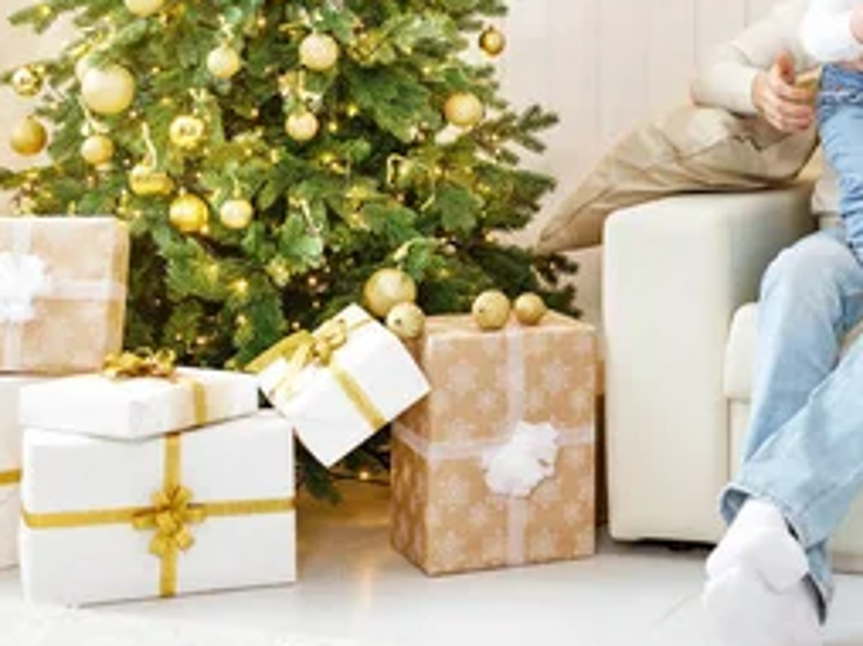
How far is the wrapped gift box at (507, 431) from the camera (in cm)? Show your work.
Edge pixels: (461, 315), (461, 574)
Physical span ≈ 35.5 cm
Span in the image = 574 − 315 = 259 px
Focal length ≈ 1910 px
Depth = focal length × physical span / span in the image = 1910 × 35.5 / 259 = 261.8 cm
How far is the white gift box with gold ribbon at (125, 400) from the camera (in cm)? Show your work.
Edge pixels: (16, 409), (261, 400)
Physical span ≈ 31.8 cm
Span in the image = √((261 − 16)² + (409 − 400)²) = 245 px
Depth = focal length × physical span / span in the image = 1910 × 31.8 / 245 = 247.9 cm
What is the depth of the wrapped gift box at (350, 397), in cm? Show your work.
Edge pixels: (285, 420), (397, 335)
Physical span ≈ 18.9 cm
Span in the image = √((397 − 285)² + (420 − 335)²) = 141 px
Depth = focal length × physical span / span in the image = 1910 × 18.9 / 141 = 256.0 cm
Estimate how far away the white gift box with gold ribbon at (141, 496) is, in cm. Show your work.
Edge pixels: (18, 520), (296, 499)
Physical span ≈ 36.1 cm
Span in the image = √((296 − 18)² + (520 − 499)²) = 279 px
Depth = focal length × physical span / span in the image = 1910 × 36.1 / 279 = 247.1 cm
